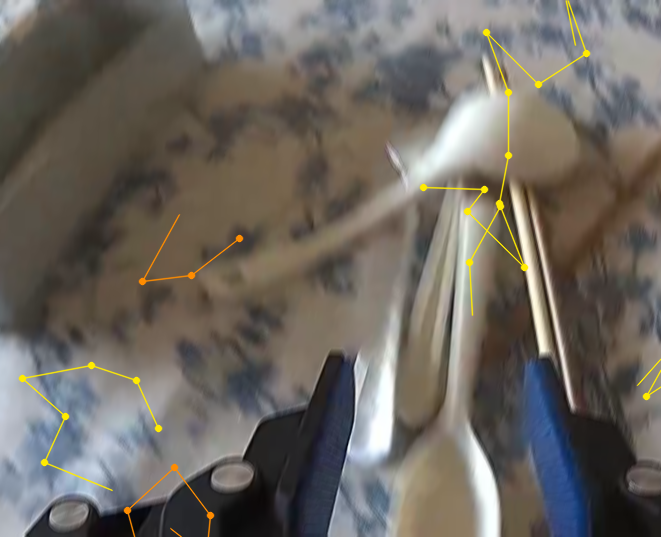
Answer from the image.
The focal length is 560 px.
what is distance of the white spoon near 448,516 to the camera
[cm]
15.7 centimeters

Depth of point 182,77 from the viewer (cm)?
30.1 centimeters

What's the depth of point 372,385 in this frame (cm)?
19.4 centimeters

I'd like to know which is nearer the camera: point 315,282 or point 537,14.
point 315,282

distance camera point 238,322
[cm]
22.0 centimeters

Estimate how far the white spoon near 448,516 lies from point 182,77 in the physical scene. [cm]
26.4 centimeters

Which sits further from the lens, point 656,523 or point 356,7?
point 356,7

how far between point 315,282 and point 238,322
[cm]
3.5 centimeters

